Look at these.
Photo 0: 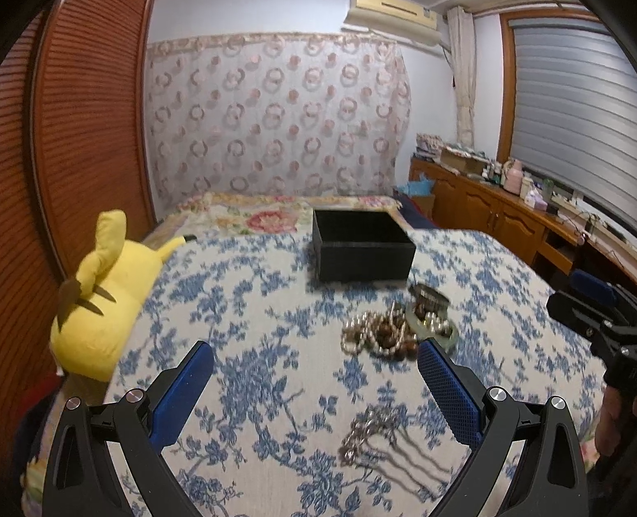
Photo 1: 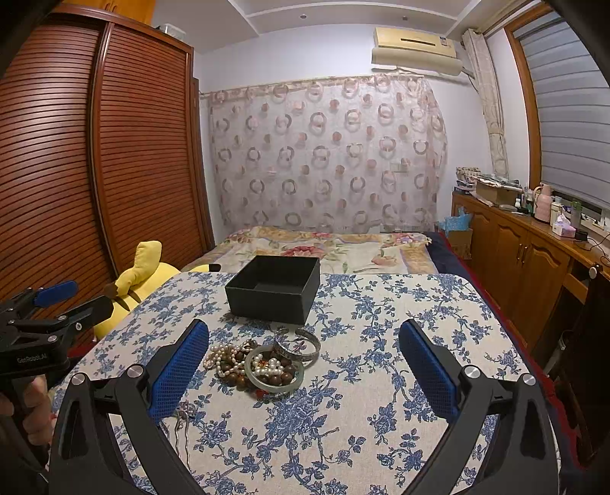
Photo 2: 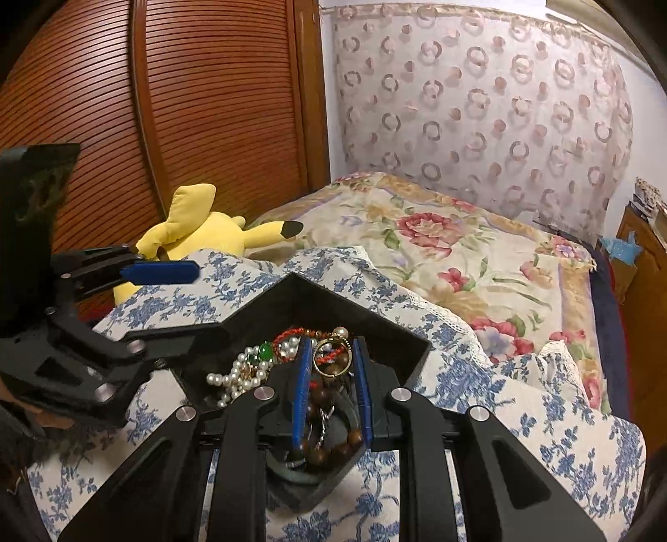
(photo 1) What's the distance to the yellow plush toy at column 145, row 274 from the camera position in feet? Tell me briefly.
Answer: The camera is 2.1 feet from the yellow plush toy at column 145, row 274.
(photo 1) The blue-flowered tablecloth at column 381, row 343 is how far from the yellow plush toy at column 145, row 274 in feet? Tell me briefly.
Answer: I'd say 2.4 feet.
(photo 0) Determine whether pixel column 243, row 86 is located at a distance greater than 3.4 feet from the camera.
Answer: yep
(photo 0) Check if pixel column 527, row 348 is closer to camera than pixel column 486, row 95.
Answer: yep
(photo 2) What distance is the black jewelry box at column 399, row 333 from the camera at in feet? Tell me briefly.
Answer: Roughly 0.5 feet from the viewpoint.
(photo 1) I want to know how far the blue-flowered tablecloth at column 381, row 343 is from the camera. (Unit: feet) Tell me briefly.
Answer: 1.0 feet from the camera.
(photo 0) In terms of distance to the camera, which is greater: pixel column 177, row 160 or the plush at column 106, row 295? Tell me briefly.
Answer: The farther one is pixel column 177, row 160.
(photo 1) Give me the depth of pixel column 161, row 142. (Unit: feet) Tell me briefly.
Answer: The depth is 3.2 feet.
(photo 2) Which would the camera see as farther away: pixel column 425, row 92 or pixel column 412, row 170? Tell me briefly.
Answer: Pixel column 412, row 170 is farther.
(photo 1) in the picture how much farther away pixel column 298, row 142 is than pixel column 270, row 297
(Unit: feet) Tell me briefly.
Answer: About 5.5 feet further away.
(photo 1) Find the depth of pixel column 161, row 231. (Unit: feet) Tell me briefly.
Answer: That's 3.4 feet.
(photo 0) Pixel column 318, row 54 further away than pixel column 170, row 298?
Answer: yep
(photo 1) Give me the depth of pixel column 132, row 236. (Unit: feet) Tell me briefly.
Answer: It's 2.8 feet away.
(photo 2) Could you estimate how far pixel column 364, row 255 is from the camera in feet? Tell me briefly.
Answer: I'd say 2.4 feet.
